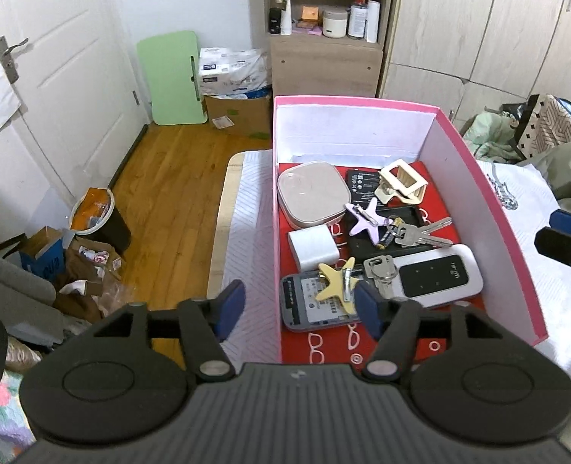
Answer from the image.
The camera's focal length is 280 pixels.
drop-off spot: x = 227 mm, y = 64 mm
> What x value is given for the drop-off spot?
227 mm
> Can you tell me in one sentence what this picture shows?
A black gripper is over a pink-edged open box with a red patterned lining, holding an assortment of small plastic and metal items, on a table in a cluttered room with a wooden floor.
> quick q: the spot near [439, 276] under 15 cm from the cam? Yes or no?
No
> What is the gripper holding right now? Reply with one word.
Nothing
